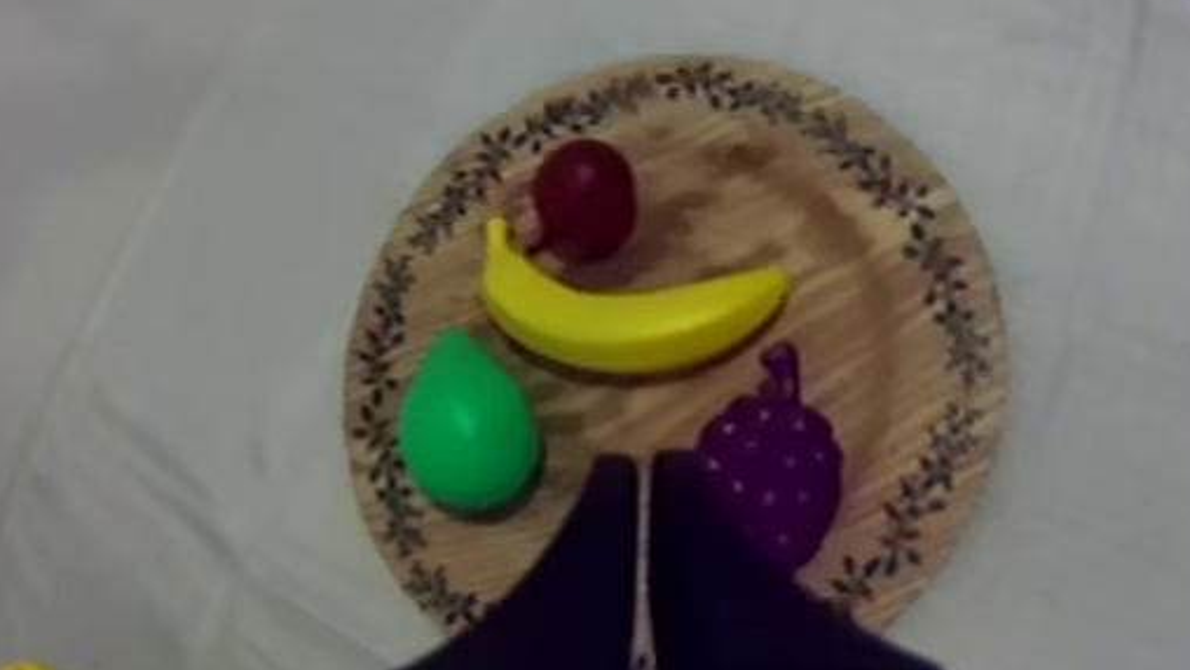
The Euclidean distance from the grapes at column 771, row 474 to the pear at column 467, row 425 measures 13.2 centimeters.
A grasp on the pear at column 467, row 425 requires a jaw opening of about 7.2 centimeters.
Along the camera's viewing axis, the pear at column 467, row 425 is 38.7 centimeters out.
